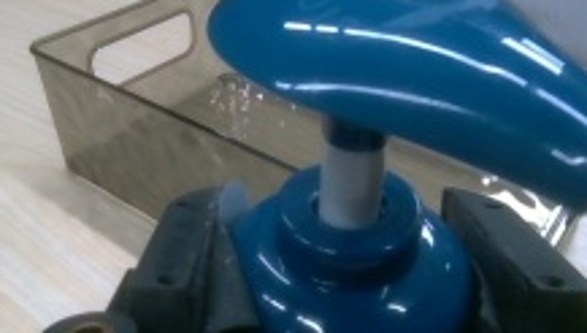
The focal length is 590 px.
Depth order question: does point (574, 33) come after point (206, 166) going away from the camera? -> yes
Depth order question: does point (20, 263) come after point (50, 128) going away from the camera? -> no
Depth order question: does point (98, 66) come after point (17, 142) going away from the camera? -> yes
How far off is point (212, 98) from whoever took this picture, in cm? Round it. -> 41 cm
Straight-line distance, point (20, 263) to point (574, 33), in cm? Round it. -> 217 cm
